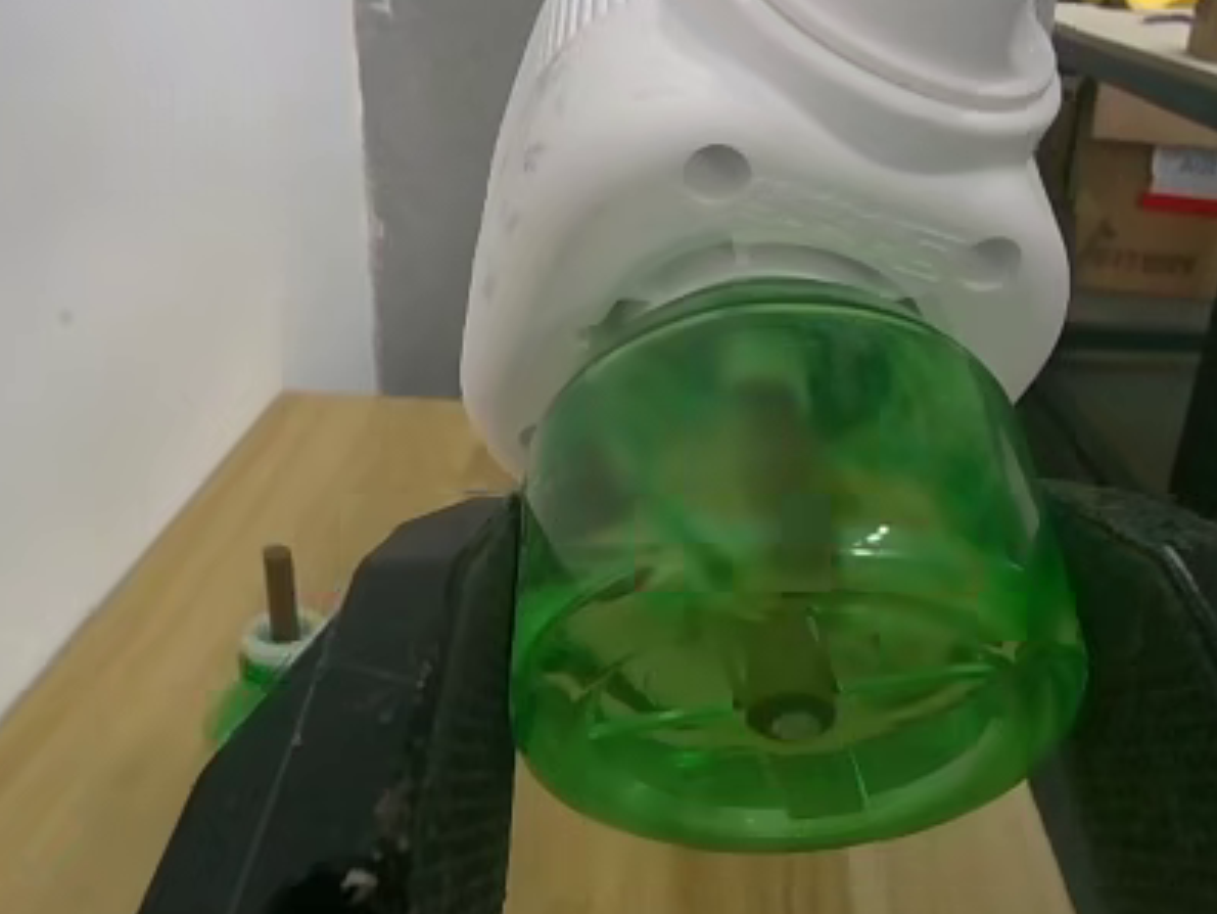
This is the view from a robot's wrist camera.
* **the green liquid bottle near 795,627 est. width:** 0.04 meters.
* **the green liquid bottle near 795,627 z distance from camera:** 0.08 meters.
